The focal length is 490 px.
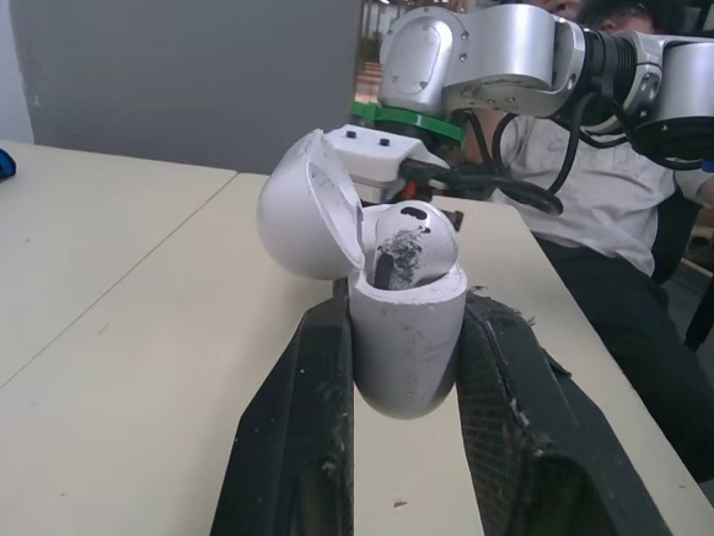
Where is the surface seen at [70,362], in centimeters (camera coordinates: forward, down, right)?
(29.5, 5.7, -17.4)

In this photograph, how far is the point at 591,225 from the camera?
0.959 meters

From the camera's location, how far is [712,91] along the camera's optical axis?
0.988 feet

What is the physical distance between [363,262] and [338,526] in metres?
0.040

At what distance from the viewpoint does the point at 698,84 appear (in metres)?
0.304

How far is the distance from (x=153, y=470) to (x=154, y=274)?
7.94 inches

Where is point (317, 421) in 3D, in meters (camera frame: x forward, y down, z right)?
(0.062, 0.020, -0.005)

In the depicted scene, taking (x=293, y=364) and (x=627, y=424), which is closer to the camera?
(x=293, y=364)

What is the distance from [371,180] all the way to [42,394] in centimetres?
22.0

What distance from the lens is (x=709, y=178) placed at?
934mm

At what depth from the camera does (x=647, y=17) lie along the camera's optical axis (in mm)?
943

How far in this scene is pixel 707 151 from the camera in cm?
32.5

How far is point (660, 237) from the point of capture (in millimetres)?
961

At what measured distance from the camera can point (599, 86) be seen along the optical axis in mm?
312

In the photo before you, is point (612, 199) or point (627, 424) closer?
point (627, 424)

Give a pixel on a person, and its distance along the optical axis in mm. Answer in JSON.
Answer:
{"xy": [607, 183], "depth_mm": 958}

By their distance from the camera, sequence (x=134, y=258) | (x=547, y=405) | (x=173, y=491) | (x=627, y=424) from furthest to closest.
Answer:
(x=134, y=258) > (x=627, y=424) > (x=173, y=491) > (x=547, y=405)

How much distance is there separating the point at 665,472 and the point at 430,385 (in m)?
0.271
